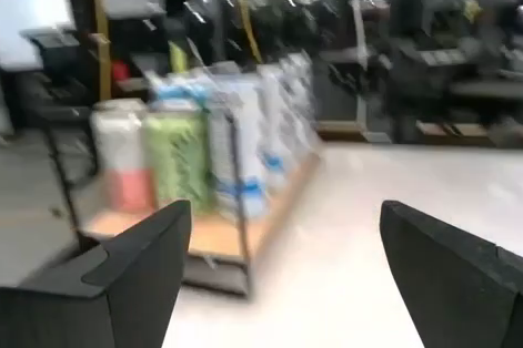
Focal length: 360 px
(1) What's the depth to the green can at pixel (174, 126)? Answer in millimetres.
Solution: Somewhere near 369 millimetres.
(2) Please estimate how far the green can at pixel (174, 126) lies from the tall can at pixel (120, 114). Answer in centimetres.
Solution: Roughly 6.5 centimetres.
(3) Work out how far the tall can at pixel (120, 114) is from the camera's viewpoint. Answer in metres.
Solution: About 0.384 metres.
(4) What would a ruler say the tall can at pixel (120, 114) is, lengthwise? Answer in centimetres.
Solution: 12.7 centimetres.
